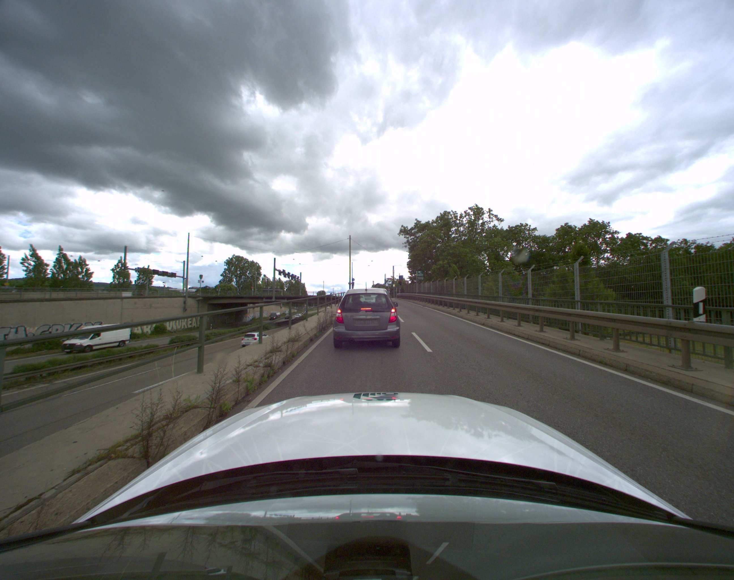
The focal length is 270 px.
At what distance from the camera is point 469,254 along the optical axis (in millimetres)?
36727

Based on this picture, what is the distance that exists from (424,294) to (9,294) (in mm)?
46706

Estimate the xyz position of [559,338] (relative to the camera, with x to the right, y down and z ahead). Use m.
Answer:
(4.97, 1.32, 7.27)

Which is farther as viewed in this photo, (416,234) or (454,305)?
(416,234)

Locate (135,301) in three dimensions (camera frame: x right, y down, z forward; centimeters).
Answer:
(-3459, 183, 4016)

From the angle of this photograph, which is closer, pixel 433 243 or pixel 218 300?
pixel 433 243

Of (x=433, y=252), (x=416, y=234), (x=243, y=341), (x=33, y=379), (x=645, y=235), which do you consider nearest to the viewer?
(x=33, y=379)

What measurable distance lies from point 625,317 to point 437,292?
20.3 meters

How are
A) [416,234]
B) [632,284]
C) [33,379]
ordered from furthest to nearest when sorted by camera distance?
[416,234] > [33,379] > [632,284]

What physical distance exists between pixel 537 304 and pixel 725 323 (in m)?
5.60

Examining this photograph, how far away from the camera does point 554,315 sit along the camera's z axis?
788cm

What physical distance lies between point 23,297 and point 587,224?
90.4 metres

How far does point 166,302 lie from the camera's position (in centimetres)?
4644

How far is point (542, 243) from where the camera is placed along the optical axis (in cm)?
5378

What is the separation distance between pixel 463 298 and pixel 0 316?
40.7m

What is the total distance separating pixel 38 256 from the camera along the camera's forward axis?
124 ft

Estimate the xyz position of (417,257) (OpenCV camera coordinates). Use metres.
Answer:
(6.33, -4.21, 38.17)

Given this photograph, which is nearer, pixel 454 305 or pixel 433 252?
pixel 454 305

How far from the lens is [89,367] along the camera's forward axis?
18.7m

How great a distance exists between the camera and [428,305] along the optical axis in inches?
903

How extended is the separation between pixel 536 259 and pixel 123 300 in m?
68.9

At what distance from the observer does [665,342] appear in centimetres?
557

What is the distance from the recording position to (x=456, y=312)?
15950 millimetres
